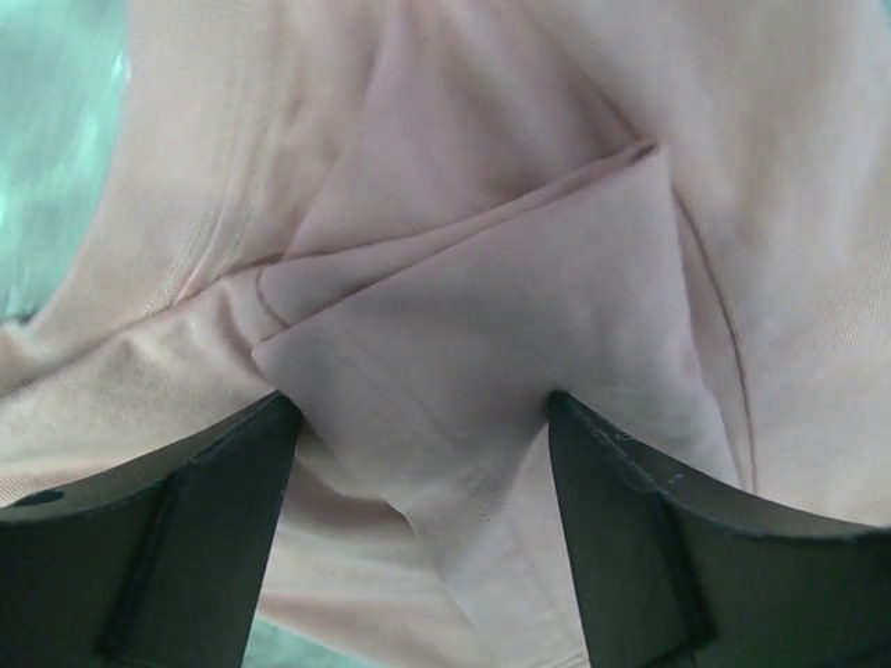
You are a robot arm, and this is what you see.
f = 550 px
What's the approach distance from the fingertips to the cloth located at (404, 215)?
0.016 m
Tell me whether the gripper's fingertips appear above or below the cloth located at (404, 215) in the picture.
below
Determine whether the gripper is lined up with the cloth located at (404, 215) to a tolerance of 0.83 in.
no
